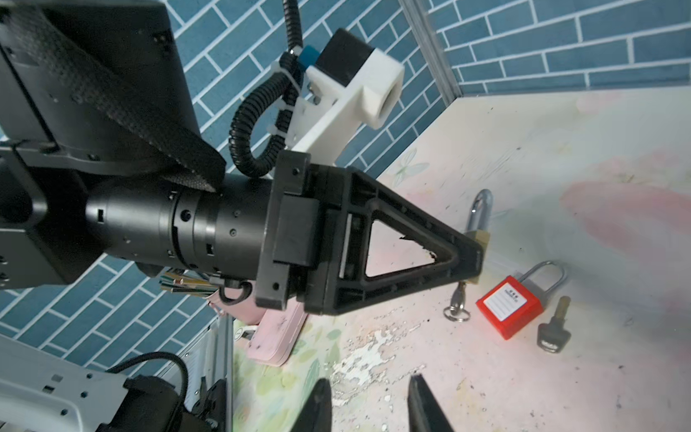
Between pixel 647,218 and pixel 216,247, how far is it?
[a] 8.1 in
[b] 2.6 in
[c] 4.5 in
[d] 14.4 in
[d]

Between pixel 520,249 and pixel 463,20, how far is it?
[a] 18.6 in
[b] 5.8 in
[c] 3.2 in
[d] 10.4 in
[a]

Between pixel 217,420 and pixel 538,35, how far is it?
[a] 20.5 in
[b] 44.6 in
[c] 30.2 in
[c]

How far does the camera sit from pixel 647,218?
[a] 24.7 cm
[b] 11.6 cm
[a]

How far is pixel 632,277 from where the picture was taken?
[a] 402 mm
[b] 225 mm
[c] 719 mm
[b]

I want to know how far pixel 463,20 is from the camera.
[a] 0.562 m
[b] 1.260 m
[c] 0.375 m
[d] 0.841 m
[a]

